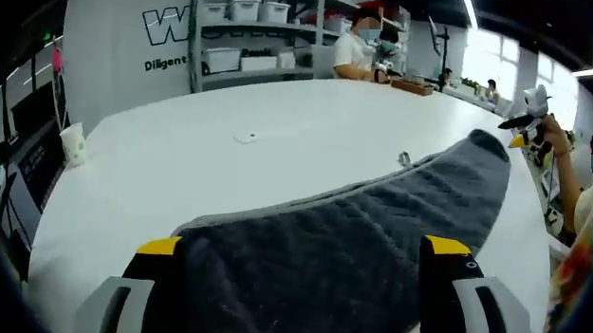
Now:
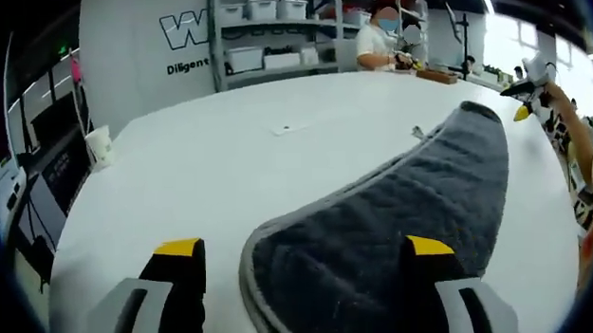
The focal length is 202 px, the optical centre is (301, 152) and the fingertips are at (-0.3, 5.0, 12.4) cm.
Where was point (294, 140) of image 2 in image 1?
[263, 151]
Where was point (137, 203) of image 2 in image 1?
[108, 206]
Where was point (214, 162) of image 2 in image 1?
[184, 170]
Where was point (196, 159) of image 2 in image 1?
[166, 166]
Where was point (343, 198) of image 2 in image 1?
[320, 204]
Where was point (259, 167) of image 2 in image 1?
[227, 176]
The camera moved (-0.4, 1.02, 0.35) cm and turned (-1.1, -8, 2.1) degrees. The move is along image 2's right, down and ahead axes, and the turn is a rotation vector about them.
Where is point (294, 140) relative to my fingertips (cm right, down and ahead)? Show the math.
Same point in image 1: (263, 151)
Lens distortion: small
With the camera's turn undone = (263, 151) rotated by (1.1, 8, -2.1) degrees = (292, 148)
Parallax in y = 148 - 140 = 8 px, too small to triangulate
Estimated depth: about 34.4 cm
Right of the camera = (x - centre x) * depth / focal length = (294 - 301) * 34.4 / 202 = -1.2 cm
Down from the camera = (y - centre y) * depth / focal length = (140 - 152) * 34.4 / 202 = -2.0 cm
Offset = (right, down, depth) - fingertips = (-1.2, -2.0, 34.4) - (-0.3, 5.0, 12.4) = (-0.9, -7.0, 22.0) cm
Would the fingertips close on that exact spot? no
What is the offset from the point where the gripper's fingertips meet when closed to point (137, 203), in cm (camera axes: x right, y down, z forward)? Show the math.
Same point in image 1: (108, 206)
Lens distortion: too large to triangulate
Estimated depth: about 20.7 cm
Right of the camera: about -23.3 cm
Down from the camera: about 7.2 cm
Offset = (right, down, depth) - fingertips = (-23.3, 7.2, 20.7) - (-0.3, 5.0, 12.4) = (-23.0, 2.2, 8.3) cm
Would the fingertips close on that exact spot? no
